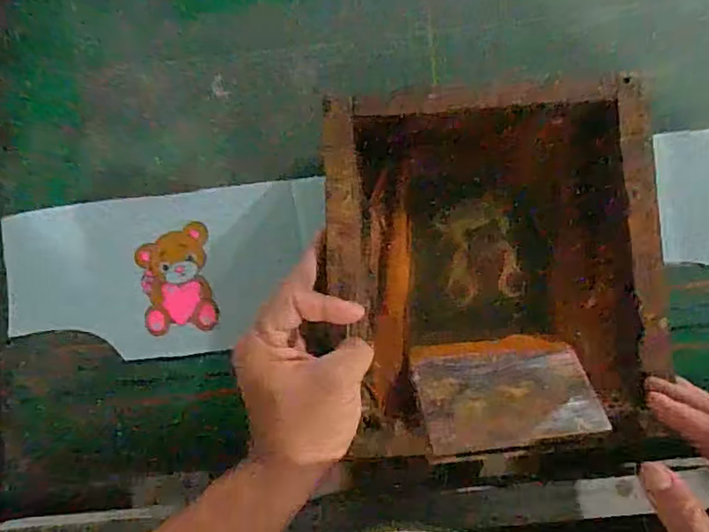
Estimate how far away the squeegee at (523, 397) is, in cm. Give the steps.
Opposite edges: (418, 406), (590, 381)
Physical size ≈ 12.1 cm
Size in the image = √((590 - 418)² + (406 - 381)²) = 174 px
Focal length ≈ 590 px
Distance from the camera = focal length × physical size / size in the image = 590 × 12.1 / 174 = 41.0 cm
